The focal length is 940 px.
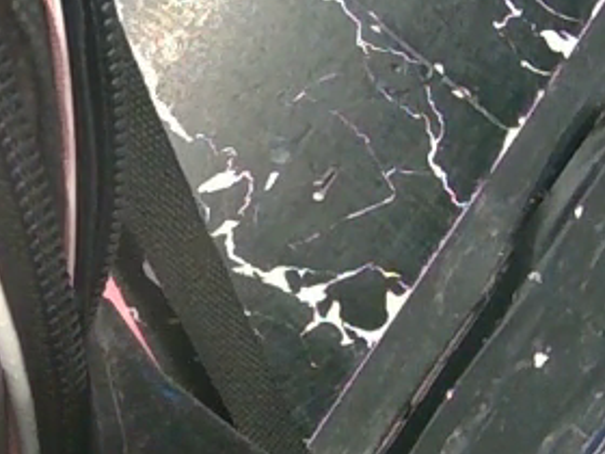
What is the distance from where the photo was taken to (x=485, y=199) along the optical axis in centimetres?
33.4

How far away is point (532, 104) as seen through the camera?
333 millimetres

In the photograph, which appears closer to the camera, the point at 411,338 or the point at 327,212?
the point at 327,212

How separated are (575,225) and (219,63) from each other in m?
0.14

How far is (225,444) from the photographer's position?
0.09m

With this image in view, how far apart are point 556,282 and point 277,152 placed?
11.8 cm

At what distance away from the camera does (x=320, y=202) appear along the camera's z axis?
0.30 metres

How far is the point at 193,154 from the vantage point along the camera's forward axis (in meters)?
0.28

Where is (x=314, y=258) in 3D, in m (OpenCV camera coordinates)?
(0.002, 0.010, 0.307)

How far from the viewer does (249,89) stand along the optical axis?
28.7 cm

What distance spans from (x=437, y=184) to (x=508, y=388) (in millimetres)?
81

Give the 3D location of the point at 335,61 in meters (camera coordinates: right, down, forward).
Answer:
(0.009, -0.051, 0.298)

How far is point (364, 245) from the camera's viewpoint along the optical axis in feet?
1.03

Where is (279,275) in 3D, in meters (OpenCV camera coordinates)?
(-0.008, 0.015, 0.303)

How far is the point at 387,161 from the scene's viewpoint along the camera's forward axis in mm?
312

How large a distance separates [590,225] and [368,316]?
8.9 cm

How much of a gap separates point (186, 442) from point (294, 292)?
0.723 ft

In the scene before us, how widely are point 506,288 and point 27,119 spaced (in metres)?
0.27

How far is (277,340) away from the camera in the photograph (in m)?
0.31
